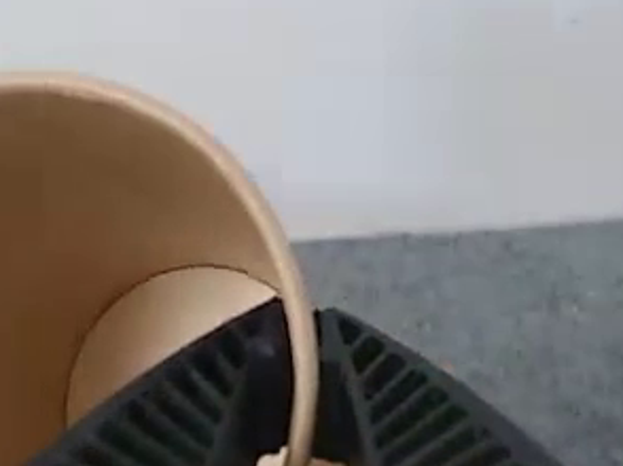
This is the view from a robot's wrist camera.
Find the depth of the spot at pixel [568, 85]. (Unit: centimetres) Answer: 49.2 cm
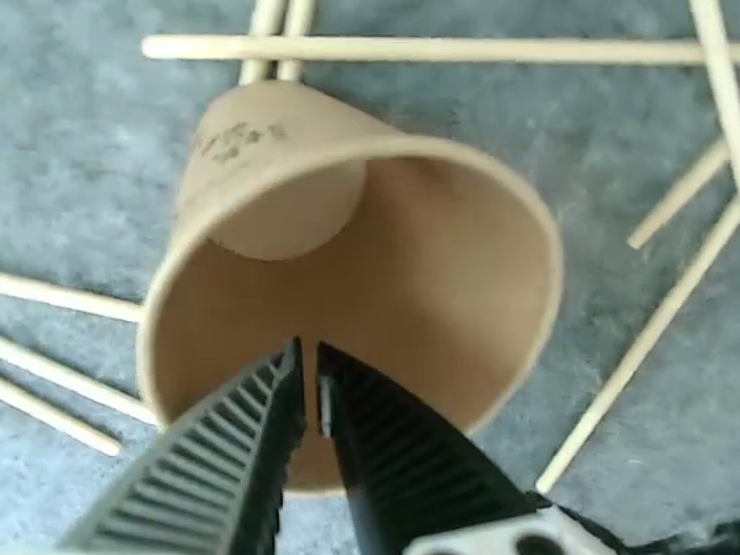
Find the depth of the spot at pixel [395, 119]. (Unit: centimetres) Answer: 16.3 cm
